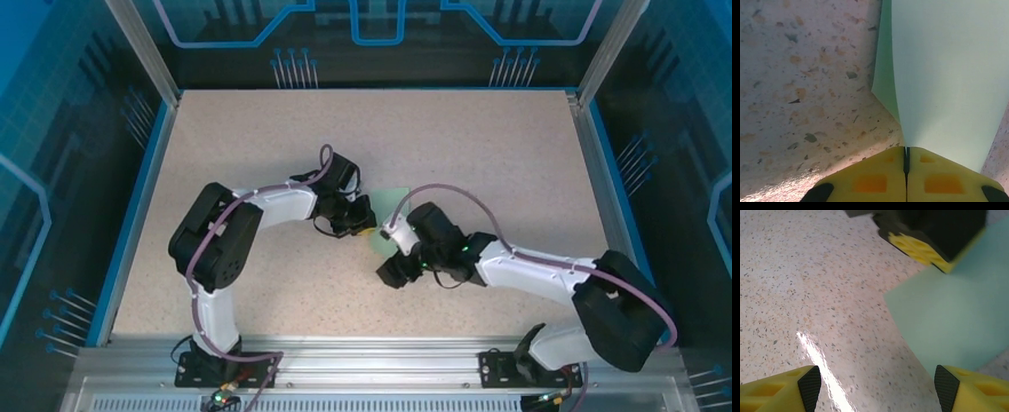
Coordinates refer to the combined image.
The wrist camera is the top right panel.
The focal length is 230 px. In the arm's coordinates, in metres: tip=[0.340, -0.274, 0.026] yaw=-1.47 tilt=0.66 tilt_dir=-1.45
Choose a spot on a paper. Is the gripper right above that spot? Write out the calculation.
Paper: at (969, 33)
Spot straight below the gripper: (887, 138)
Error right in the image ≈ 0.045 m
Error up in the image ≈ 0.041 m
Image right, in the arm's axes = (cos(yaw), sin(yaw)) = (cos(-1.47), sin(-1.47)) = (0.101, -0.995)
Image up, in the arm's axes = (-sin(yaw), cos(yaw)) = (0.995, 0.101)
Move = error right × image right + error up × image up = 0.045 × (0.101, -0.995) + 0.041 × (0.995, 0.101) = (0.045, -0.041) m
Goal = tip + move = (0.340, -0.274) + (0.045, -0.041) = (0.385, -0.315) m
Distance to move = √(0.045² + (-0.041)²) = 0.061 m
Lined up (within 0.02 m)? 0.061 ≥ 0.02, so no
